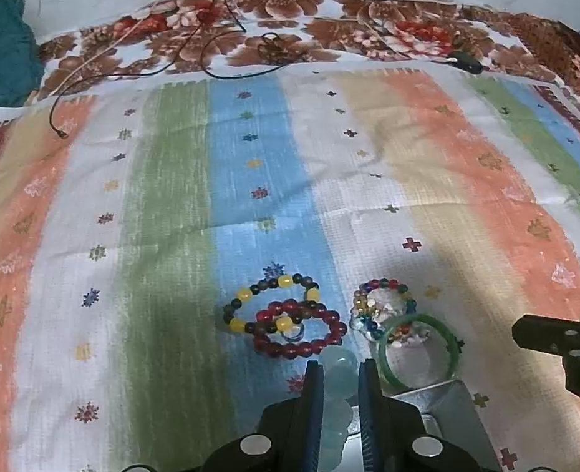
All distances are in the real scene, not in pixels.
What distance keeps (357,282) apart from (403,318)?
0.056 meters

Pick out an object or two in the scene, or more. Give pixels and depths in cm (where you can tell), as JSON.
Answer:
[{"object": "tray", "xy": [452, 418], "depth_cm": 23.1}, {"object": "pale blue bead bracelet", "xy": [338, 406]}, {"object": "striped cloth", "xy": [458, 168], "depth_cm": 48.0}]

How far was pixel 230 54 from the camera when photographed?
2.374 ft

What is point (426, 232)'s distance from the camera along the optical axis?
39.9 cm

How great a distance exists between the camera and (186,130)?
536mm

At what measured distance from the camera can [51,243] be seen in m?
0.392

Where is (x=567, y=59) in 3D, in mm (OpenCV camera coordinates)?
(768, -547, 810)

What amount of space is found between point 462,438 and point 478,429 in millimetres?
20

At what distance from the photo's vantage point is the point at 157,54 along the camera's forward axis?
2.367 ft

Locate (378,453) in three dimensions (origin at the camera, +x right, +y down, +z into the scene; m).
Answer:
(0.018, 0.047, 0.072)

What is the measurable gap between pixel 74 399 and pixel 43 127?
52.1 centimetres

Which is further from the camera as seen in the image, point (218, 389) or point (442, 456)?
point (218, 389)

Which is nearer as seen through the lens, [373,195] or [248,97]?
[373,195]

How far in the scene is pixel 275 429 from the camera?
84mm

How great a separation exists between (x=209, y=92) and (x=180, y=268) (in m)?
0.370

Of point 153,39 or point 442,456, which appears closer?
point 442,456

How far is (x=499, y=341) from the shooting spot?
0.307m

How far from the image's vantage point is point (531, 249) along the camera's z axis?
389 millimetres
